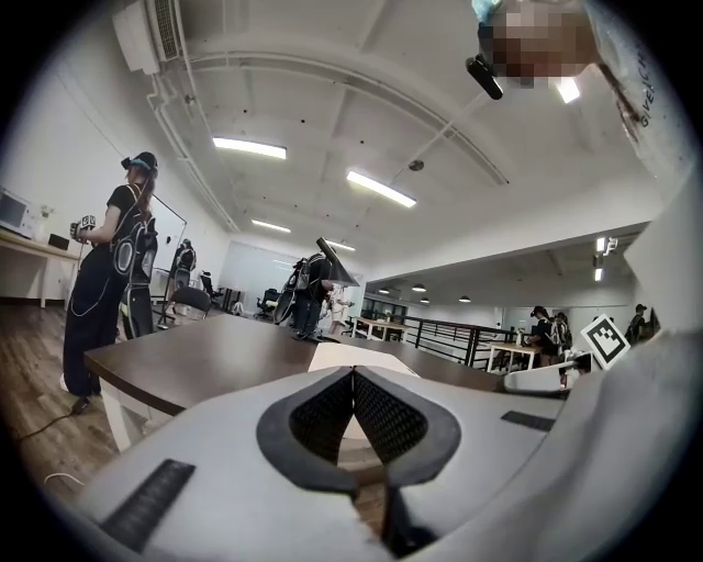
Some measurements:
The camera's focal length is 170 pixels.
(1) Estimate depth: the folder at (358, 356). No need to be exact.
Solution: 0.4 m
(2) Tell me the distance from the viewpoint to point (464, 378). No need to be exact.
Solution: 0.5 m
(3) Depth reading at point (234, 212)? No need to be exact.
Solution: 4.7 m
